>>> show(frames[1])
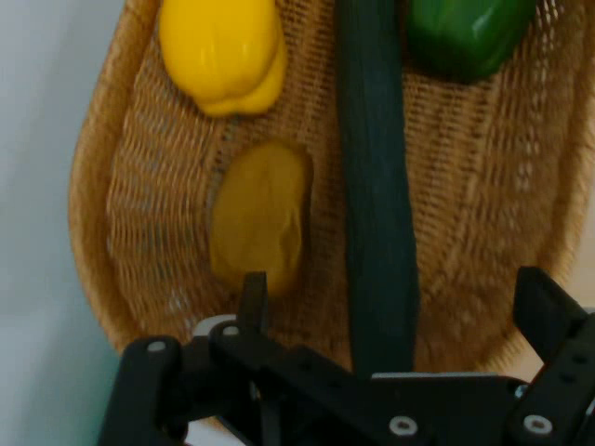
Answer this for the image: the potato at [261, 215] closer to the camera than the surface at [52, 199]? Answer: Yep.
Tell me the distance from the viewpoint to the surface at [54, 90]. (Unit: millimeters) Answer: 409
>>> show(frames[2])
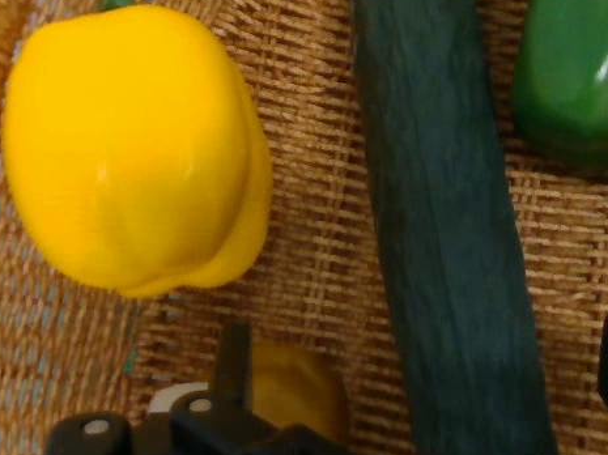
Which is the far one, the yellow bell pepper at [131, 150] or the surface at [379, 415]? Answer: surface at [379, 415]
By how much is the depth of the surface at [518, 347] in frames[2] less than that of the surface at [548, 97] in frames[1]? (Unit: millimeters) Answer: 95
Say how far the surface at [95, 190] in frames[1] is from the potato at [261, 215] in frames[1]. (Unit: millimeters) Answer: 101
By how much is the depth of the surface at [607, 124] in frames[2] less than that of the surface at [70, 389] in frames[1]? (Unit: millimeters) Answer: 157
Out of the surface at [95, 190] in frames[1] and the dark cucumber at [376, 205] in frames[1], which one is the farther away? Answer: surface at [95, 190] in frames[1]
